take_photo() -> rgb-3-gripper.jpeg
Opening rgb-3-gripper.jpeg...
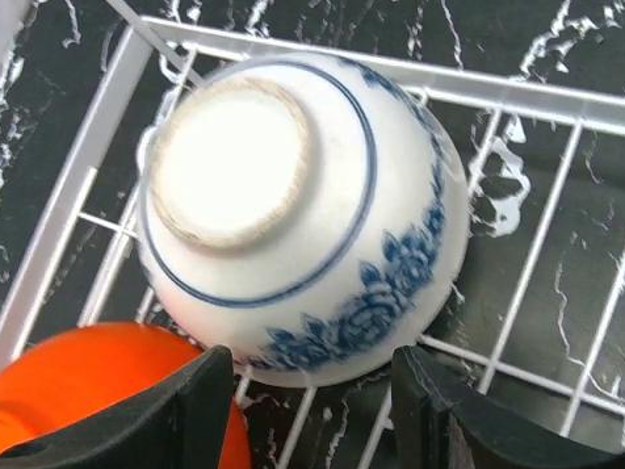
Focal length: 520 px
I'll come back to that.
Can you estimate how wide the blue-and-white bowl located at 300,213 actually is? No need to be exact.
10 cm
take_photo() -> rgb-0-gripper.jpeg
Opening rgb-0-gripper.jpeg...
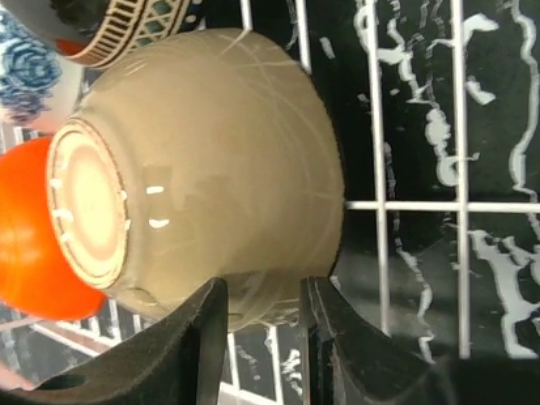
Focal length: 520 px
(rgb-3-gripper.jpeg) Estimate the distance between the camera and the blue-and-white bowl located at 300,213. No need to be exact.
13 cm
